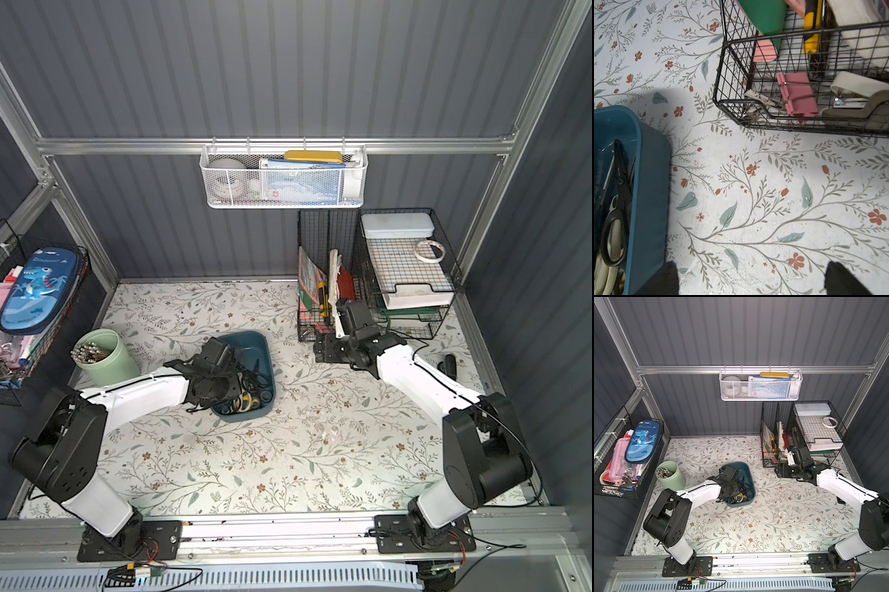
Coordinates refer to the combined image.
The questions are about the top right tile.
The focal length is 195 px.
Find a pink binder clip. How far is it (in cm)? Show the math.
Position in the image: (798, 93)
Edge pixels: (791, 73), (804, 117)
Size in pixels = √((804 − 791)² + (117 − 73)²) = 46 px
Physical size ≈ 5.0 cm
Depth = focal length × physical size / size in pixels = 195 × 5.0 / 46 = 21.2 cm
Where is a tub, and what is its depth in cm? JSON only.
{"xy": [649, 201], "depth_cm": 21.8}
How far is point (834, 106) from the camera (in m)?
0.20
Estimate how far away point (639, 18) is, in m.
0.35
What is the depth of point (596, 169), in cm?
30.5
